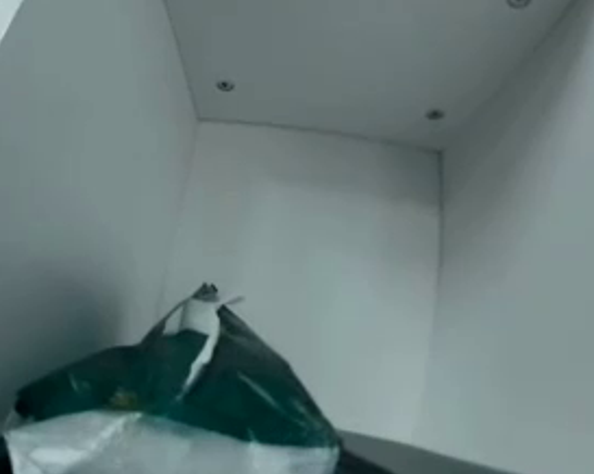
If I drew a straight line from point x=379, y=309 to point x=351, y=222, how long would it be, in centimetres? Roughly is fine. It's about 9 cm.
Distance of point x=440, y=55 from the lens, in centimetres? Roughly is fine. Maybe 25 cm.
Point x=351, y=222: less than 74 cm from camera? yes
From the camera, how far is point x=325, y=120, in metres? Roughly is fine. About 0.34 m from the camera.
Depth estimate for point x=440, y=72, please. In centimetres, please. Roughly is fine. I'd say 27 cm.
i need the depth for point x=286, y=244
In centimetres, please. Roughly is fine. Depth: 33 cm.
